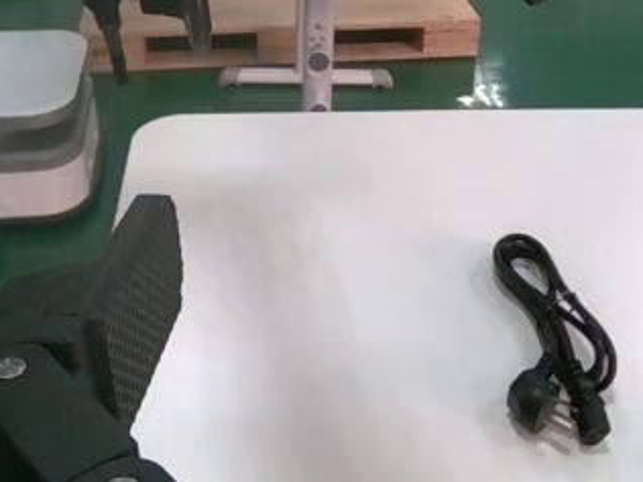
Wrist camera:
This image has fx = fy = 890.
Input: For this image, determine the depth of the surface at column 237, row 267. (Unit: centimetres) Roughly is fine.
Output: about 76 cm
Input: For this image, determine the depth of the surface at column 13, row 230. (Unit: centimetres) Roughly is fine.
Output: about 204 cm
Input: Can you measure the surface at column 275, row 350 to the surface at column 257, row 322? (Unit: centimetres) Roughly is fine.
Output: about 4 cm
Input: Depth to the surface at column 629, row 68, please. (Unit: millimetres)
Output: about 2706 mm
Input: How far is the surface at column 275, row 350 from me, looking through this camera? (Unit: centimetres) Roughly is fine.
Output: about 68 cm
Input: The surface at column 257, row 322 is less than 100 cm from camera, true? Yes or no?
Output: yes
